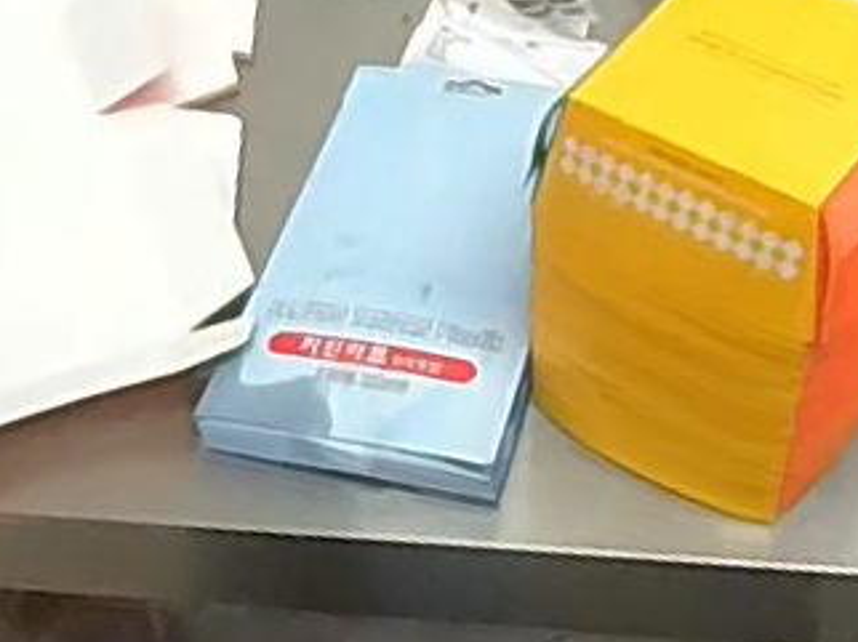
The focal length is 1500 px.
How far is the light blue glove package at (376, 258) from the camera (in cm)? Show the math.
Opposite edges: (427, 64), (348, 478)
Physical span ≈ 17.0 cm
Span in the image = sqrt((427 - 348)^2 + (478 - 64)^2) = 421 px
Depth = focal length * physical span / span in the image = 1500 * 17.0 / 421 = 60.6 cm
